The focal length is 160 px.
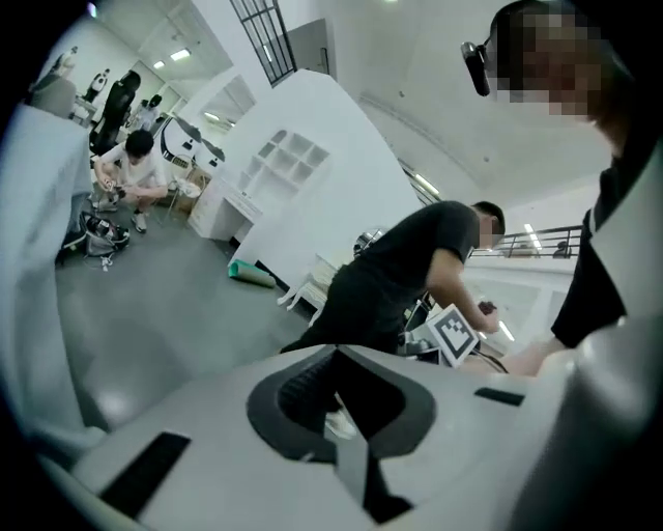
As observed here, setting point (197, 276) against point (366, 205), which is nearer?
point (197, 276)

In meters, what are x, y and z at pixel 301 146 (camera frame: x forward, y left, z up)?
(1.916, 0.451, 1.748)

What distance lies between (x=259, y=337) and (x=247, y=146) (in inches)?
111.44

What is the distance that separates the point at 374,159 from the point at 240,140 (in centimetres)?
226.4

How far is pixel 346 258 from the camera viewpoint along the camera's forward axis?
2079mm

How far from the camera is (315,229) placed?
6.788ft

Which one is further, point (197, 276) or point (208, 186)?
point (208, 186)

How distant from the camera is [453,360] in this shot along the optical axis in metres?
0.134

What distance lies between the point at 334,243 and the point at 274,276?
976 millimetres

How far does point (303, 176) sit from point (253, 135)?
1348 mm

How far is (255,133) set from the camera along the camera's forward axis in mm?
1984

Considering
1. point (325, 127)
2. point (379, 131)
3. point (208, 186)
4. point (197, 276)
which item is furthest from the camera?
point (379, 131)

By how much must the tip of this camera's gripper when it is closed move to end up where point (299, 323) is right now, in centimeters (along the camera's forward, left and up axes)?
(159.1, 38.6, -59.2)

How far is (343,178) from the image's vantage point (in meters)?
2.001

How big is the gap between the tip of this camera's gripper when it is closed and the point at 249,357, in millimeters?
1102

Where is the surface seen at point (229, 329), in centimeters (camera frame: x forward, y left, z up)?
(95.5, 74.4, -45.0)

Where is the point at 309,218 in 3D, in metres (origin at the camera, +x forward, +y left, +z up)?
(2.061, 0.325, 0.663)

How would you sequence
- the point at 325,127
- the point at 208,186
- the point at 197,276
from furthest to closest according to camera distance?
the point at 325,127, the point at 208,186, the point at 197,276

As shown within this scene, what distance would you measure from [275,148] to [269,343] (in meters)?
2.387

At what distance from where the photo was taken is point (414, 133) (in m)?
3.901

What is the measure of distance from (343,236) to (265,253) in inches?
44.44

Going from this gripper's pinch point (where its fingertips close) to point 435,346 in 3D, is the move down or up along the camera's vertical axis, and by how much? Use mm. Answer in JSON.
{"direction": "down", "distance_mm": 40}

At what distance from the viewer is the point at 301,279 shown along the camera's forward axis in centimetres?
172.4

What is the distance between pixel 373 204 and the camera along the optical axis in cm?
201.6

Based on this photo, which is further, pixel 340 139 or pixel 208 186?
pixel 340 139

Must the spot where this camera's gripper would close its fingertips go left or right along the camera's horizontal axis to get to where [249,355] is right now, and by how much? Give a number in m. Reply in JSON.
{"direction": "left", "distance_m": 0.572}

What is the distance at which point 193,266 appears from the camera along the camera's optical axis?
1.150 meters
